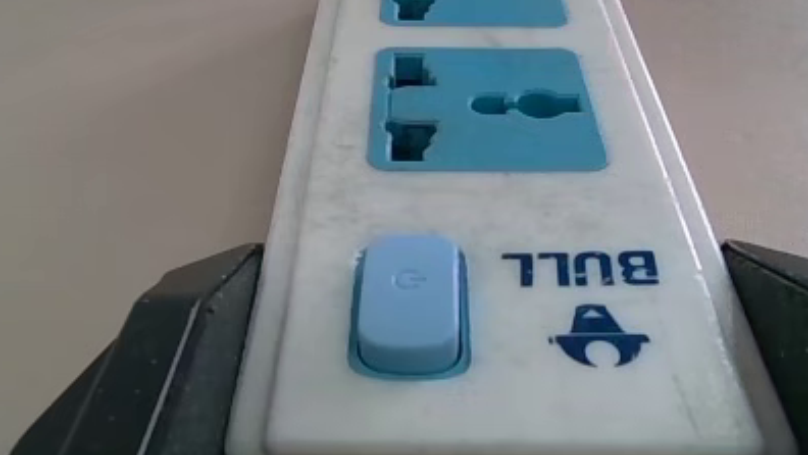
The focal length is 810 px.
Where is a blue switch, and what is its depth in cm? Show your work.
Pixel: (407, 333)
Edge pixels: (356, 306), (464, 306)
Size in pixels = 464 - 356 = 108 px
Real size ~ 1.1 cm
Depth = focal length * real size / size in pixels = 810 * 1.1 / 108 = 8.3 cm
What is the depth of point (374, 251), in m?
0.09
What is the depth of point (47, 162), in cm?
15.4
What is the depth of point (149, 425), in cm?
6.4
